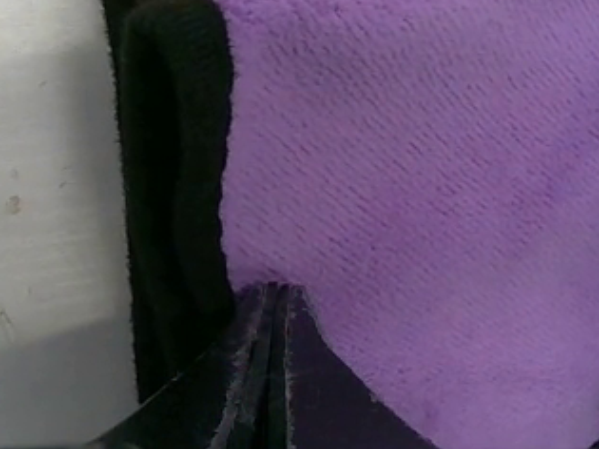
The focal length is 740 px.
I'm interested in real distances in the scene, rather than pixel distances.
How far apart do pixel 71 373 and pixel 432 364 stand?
75mm

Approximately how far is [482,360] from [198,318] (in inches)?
2.68

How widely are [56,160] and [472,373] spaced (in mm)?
100

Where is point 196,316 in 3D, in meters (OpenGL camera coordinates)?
(-0.019, -0.017, -0.137)

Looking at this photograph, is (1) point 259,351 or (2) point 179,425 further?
(1) point 259,351

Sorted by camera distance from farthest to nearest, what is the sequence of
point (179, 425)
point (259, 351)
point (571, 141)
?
point (571, 141) > point (259, 351) > point (179, 425)

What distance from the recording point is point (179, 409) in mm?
88

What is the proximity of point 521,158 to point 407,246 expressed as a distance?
3.1cm

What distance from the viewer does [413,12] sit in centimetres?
12.7

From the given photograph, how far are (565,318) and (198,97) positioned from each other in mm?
108

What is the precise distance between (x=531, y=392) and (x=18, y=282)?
0.384 feet

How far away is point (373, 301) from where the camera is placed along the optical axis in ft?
0.50

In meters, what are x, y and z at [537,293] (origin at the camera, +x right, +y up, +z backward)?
(0.054, -0.016, -0.169)

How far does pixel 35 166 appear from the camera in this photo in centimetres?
13.5

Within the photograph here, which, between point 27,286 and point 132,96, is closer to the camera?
point 132,96

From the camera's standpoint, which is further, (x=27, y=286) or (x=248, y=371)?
(x=27, y=286)

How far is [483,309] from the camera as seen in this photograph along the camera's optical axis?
16.4cm

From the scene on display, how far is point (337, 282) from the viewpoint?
0.483 feet

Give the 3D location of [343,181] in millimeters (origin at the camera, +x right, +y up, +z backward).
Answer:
(8, 8, -138)

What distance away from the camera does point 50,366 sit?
0.14 metres

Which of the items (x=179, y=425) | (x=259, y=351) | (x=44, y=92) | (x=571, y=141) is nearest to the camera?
(x=179, y=425)

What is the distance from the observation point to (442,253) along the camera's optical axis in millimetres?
155

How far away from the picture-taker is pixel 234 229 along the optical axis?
134 millimetres
